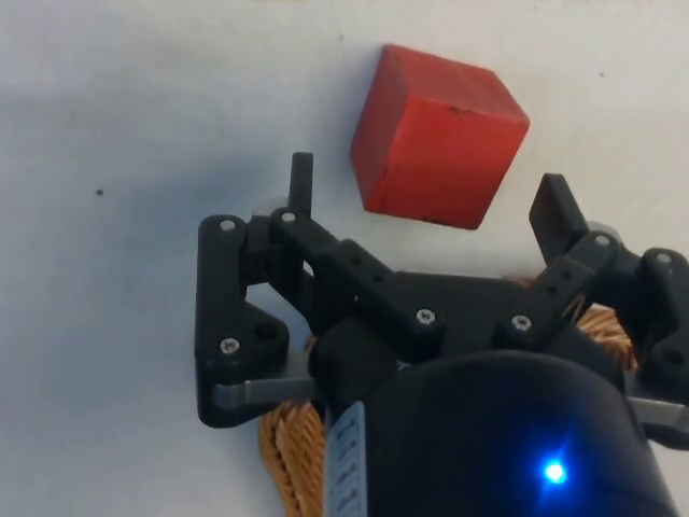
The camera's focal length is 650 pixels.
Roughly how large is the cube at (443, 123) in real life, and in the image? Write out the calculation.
Real span ≈ 6.5 cm
Edges: (417, 219), (460, 63)
Span in the image = √((460 − 417)² + (219 − 63)²) = 162 px
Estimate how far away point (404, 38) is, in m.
0.259
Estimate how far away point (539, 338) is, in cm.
13.3
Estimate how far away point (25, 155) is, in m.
0.270
